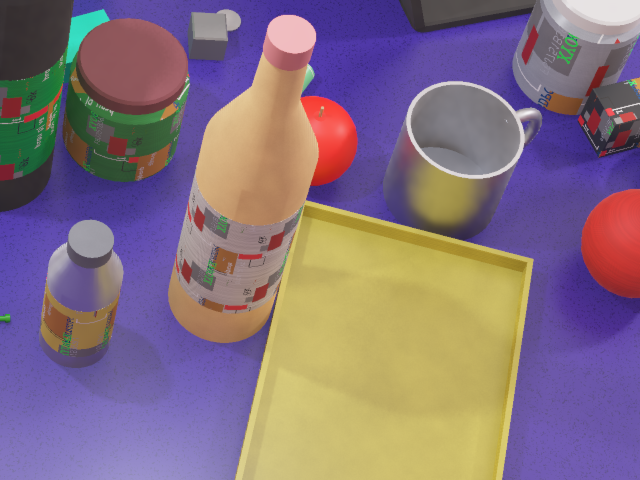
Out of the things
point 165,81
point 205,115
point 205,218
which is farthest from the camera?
point 205,115

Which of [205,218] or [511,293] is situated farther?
[511,293]

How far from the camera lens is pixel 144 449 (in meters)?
1.41

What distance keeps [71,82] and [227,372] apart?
23.7 centimetres

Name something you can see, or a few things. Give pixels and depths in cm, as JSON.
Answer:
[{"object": "bottle", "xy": [247, 195], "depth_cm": 132.0}]

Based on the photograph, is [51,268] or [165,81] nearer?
[51,268]

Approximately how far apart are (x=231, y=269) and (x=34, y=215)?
0.617 ft

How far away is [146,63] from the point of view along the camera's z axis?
147.3cm

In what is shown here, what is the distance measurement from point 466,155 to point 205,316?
27.5 centimetres

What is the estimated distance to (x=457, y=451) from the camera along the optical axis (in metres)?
1.45

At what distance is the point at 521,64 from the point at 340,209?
0.21 metres

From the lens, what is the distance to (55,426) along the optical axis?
1.41 meters

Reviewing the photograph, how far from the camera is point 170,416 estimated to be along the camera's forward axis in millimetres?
1427

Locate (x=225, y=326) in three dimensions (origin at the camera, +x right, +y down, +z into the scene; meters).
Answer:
(-0.067, 0.061, 1.450)

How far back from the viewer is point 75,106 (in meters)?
1.48

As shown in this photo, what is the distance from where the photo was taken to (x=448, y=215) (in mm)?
1525

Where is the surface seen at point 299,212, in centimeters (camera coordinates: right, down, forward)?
(-1.4, -1.8, 136.7)

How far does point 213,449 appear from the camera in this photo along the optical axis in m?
1.42
